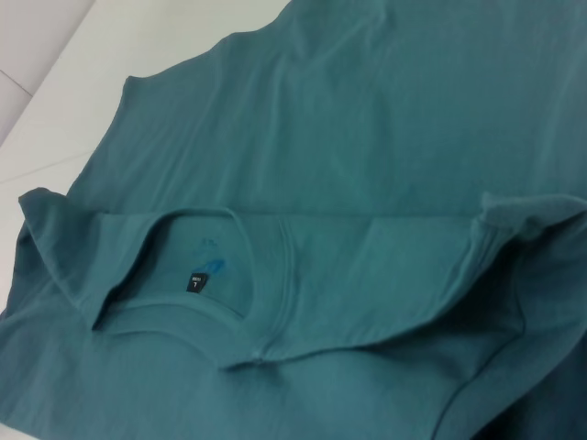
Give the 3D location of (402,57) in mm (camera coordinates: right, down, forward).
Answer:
(73, -116, 393)

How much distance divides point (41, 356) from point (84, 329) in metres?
0.046

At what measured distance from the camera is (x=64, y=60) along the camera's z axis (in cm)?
96.2

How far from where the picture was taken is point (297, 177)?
383 millimetres

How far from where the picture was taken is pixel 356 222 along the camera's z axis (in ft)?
1.060

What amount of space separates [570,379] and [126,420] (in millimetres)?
248

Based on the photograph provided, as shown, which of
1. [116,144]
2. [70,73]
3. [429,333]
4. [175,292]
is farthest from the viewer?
[70,73]

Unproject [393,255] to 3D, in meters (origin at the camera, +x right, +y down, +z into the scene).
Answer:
(0.049, 0.017, 0.288)

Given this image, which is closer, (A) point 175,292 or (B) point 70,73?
(A) point 175,292

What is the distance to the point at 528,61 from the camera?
1.054ft

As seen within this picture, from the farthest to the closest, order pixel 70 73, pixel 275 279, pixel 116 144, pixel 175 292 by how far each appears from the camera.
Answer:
pixel 70 73, pixel 116 144, pixel 175 292, pixel 275 279

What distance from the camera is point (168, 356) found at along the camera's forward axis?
1.146 ft

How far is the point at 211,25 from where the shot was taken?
65.4cm

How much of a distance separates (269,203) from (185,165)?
132mm

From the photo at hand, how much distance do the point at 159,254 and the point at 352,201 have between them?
6.57 inches

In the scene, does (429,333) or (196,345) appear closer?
(429,333)

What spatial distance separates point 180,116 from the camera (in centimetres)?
54.8

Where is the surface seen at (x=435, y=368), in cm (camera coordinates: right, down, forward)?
(5.6, 6.0, 23.0)

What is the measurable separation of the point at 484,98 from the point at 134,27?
25.69 inches

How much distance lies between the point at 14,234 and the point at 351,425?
0.550 metres

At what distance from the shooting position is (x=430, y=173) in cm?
31.4

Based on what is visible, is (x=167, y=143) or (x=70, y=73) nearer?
(x=167, y=143)

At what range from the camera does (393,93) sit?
1.232 feet
